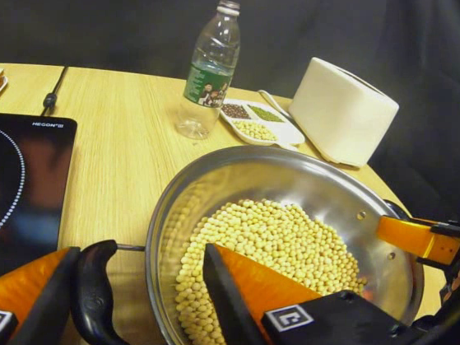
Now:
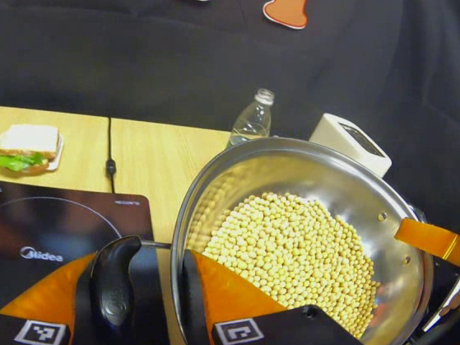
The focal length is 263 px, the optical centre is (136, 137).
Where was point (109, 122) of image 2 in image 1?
[65, 69]
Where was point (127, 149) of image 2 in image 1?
[79, 93]
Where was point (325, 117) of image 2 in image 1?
[314, 60]
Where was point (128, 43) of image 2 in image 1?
out of view
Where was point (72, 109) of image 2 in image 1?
[31, 65]
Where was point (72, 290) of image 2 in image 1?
on the gripper
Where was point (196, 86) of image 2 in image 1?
[165, 36]
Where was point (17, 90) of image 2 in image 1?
out of view
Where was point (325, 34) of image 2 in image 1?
out of view
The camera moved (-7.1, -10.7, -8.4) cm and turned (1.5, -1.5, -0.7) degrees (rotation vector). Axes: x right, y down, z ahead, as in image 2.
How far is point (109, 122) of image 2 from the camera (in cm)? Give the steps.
Same point in image 1: (65, 69)
Lens distortion: too large to triangulate
Depth ≈ 64.5 cm
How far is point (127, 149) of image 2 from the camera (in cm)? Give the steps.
Same point in image 1: (79, 93)
Lens distortion: too large to triangulate
Depth ≈ 54.6 cm
